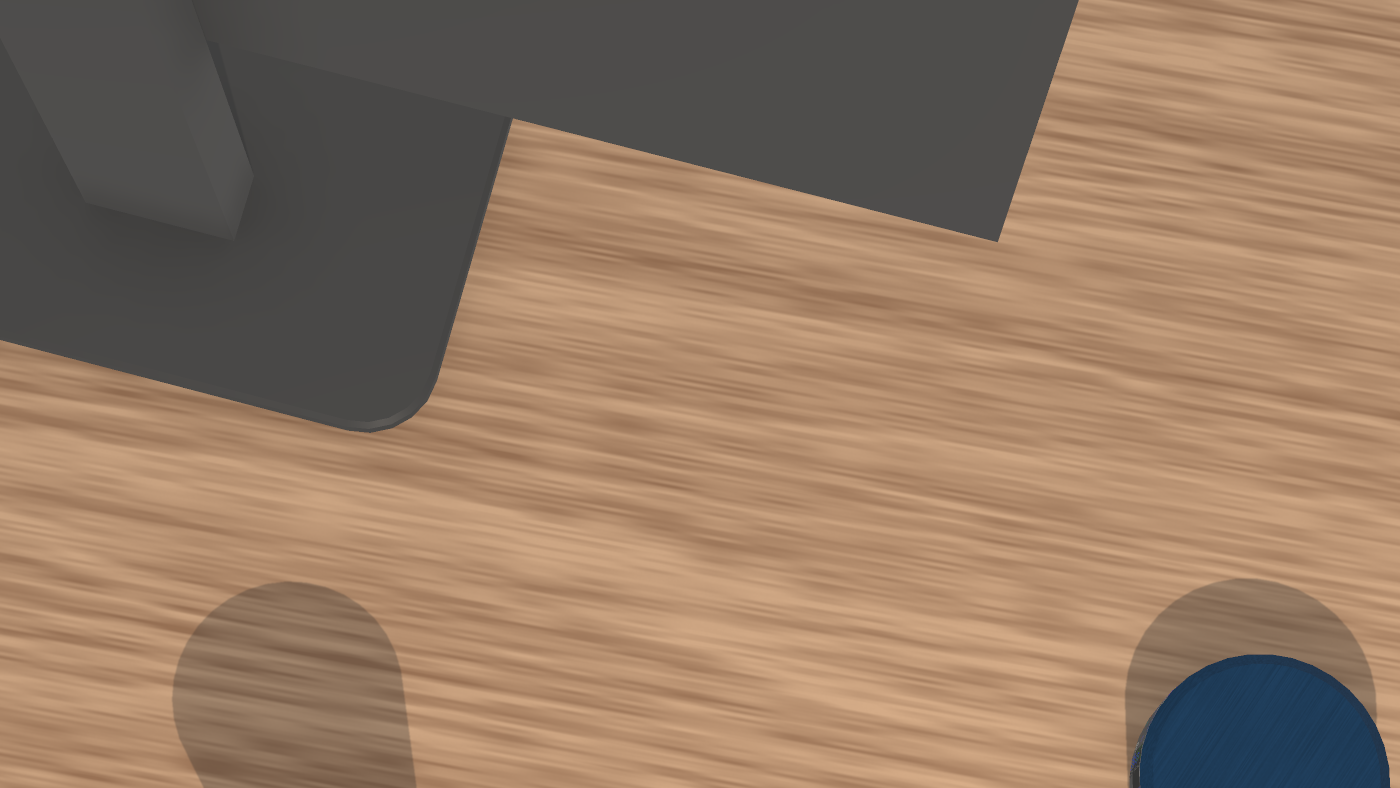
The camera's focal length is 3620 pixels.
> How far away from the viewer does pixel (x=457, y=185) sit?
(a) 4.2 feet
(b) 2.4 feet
a
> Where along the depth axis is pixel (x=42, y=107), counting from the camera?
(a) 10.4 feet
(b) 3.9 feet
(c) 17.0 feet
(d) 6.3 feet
b
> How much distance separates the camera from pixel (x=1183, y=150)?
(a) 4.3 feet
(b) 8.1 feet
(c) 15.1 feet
a
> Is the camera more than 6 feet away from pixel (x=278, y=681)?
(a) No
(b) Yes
a
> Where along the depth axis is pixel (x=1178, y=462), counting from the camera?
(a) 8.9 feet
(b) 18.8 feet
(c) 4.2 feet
c
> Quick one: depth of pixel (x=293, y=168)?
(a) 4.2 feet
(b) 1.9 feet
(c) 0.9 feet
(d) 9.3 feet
a
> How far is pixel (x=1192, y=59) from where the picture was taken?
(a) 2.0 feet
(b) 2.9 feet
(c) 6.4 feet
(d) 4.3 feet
d
